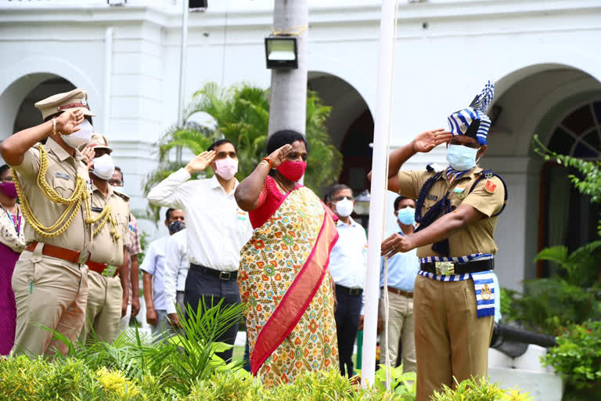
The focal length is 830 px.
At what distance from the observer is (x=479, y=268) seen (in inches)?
186

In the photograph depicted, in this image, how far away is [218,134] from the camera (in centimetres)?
1270

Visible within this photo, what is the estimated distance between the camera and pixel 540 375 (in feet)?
26.9

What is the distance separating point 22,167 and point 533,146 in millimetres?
11476

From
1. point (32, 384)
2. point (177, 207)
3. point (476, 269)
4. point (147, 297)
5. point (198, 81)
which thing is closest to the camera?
point (32, 384)

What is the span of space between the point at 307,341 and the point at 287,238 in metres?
0.63

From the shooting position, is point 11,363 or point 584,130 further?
point 584,130

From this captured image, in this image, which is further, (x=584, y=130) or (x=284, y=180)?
(x=584, y=130)

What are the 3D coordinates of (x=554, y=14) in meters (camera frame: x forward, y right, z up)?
(12.59, 3.83, 2.80)

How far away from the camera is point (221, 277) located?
602cm

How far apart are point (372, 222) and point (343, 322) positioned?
439cm

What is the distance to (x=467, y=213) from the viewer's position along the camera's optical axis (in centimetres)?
456

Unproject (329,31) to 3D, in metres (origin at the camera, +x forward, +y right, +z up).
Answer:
(14.20, 0.49, 2.87)

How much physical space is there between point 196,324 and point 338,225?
15.0 feet

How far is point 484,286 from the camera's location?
15.5 feet

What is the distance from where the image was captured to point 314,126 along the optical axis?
12570 millimetres

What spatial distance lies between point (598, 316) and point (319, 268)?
8.15m

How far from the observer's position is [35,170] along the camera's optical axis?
4.75 metres

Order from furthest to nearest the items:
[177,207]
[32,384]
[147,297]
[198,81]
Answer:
[198,81]
[147,297]
[177,207]
[32,384]

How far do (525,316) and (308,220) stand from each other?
8.62 meters

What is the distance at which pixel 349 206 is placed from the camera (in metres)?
8.26

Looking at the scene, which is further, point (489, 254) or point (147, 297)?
point (147, 297)

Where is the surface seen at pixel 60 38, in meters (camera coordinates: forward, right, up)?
(15.26, -4.39, 2.96)
